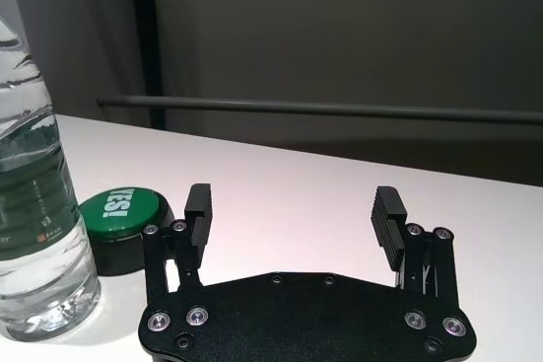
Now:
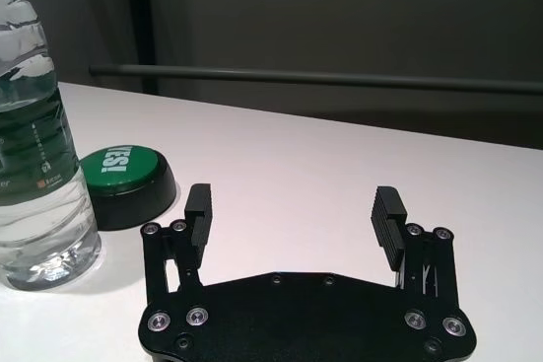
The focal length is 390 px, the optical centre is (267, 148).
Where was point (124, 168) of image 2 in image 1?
[125, 212]
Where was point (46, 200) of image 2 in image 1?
[47, 252]
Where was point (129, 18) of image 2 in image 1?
[137, 50]
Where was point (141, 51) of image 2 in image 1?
[148, 81]
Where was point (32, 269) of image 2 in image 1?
[29, 321]
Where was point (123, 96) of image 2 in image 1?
[128, 131]
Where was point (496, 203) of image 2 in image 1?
[498, 245]
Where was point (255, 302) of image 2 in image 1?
on the gripper
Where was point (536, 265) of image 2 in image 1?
[540, 314]
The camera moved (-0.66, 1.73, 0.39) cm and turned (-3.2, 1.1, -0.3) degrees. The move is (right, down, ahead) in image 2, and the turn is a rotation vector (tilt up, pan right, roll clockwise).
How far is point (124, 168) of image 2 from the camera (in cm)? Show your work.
Match in image 1: (125, 212)
Lens distortion: small
Without the rotation = (125, 212) rotated by (3.2, -1.1, 0.3) degrees = (117, 189)
Shift in y = 189 − 168 = 21 px
Pixels from centre = 189 − 148 = 41 px
Depth = (focal length × move down − pixels from centre × move ahead) / shift = (390 × 1.73 − 41 × 0.39) / 21 = (674.7 − 15.99) / 21 = 658.71 / 21 = 31.4 cm
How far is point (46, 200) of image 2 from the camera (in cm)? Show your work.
Match in image 1: (47, 252)
Lens distortion: small
Without the rotation = (47, 252) rotated by (3.2, -1.1, 0.3) degrees = (40, 229)
Shift in y = 229 − 200 = 29 px
Pixels from centre = 229 − 148 = 81 px
Depth = (focal length × move down − pixels from centre × move ahead) / shift = (390 × 1.73 − 81 × 0.39) / 29 = (674.7 − 31.59) / 29 = 643.11 / 29 = 22.2 cm
